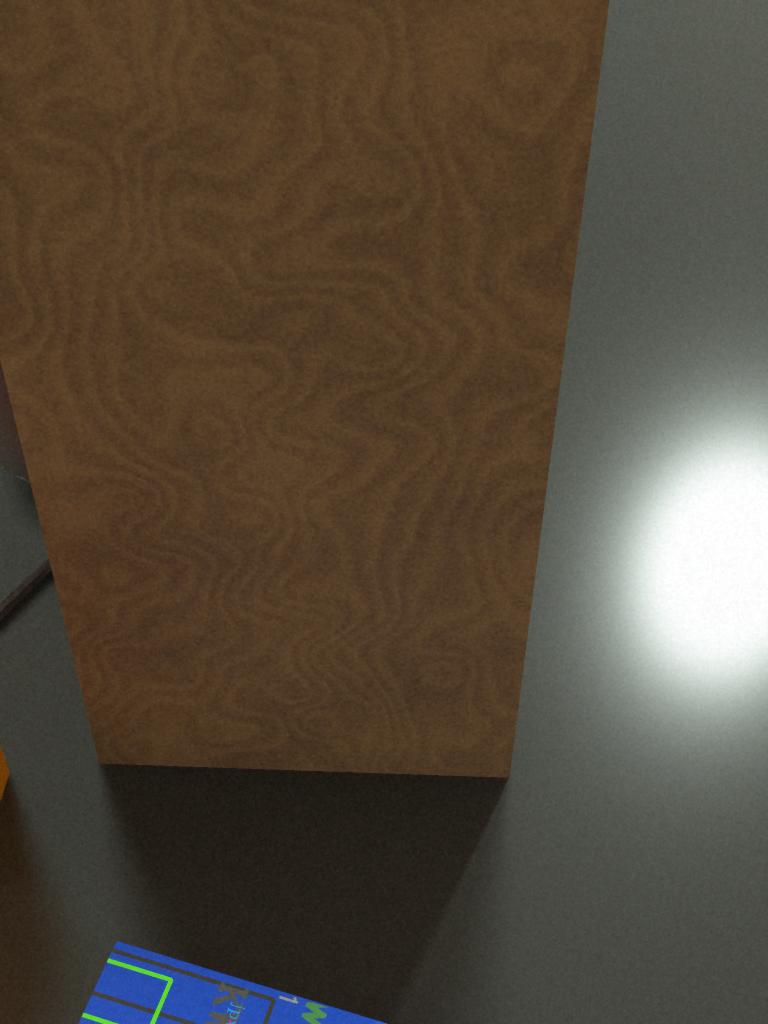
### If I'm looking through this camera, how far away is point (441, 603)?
0.546 m

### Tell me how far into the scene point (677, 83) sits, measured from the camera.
0.988 m

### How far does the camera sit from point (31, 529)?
0.711 m

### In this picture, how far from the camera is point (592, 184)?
0.912 m

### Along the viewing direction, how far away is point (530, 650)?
0.676 m

